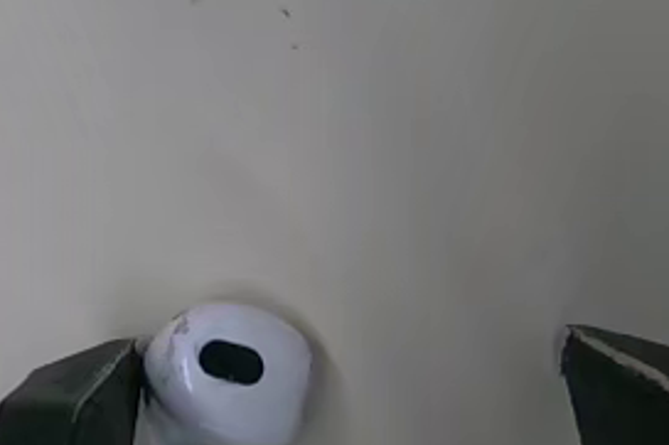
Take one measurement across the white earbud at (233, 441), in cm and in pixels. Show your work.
Actual span ≈ 1.5 cm
Opposite edges: (150, 438), (287, 444)
Span in the image = √((287 − 150)² + (444 − 438)²) = 137 px
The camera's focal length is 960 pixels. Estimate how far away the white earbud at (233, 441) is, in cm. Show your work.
Distance = focal length × actual span / span in the image = 960 × 1.5 / 137 = 10.5 cm
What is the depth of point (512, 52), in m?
0.097
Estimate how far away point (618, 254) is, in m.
0.100
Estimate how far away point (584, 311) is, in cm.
10.1
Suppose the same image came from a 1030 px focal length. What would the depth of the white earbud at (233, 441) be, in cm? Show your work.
Distance = focal length × actual span / span in the image = 1030 × 1.5 / 137 = 11.3 cm
